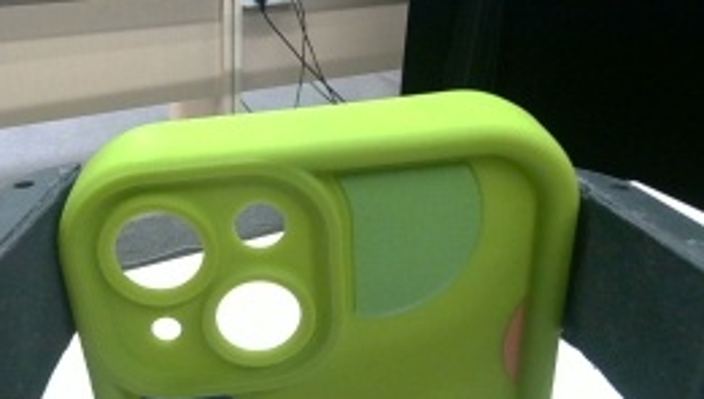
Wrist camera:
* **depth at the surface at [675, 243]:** 7 cm
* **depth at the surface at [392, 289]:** 8 cm
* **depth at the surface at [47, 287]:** 7 cm
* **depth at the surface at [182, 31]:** 158 cm
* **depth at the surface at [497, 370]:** 9 cm
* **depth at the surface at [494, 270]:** 9 cm
